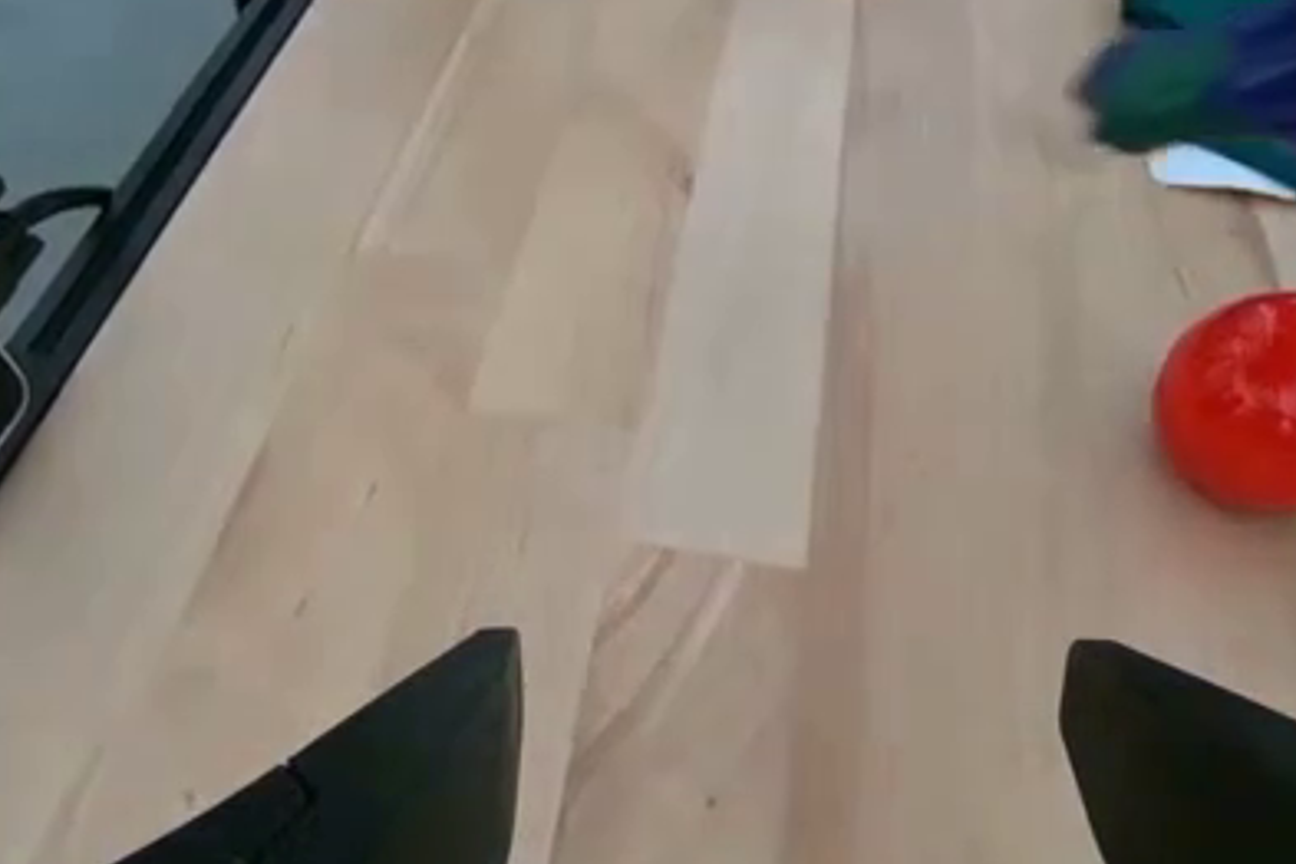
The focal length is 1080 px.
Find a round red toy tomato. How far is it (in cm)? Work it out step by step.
Pixel: (1274, 390)
Opposite edges: (1276, 295), (1276, 509)
Apparent size = 509 - 295 = 214 px
Actual size ≈ 5.2 cm
Distance from the camera = focal length * actual size / apparent size = 1080 * 5.2 / 214 = 26.2 cm
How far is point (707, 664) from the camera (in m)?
0.242
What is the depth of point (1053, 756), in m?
0.234
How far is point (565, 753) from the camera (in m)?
0.227
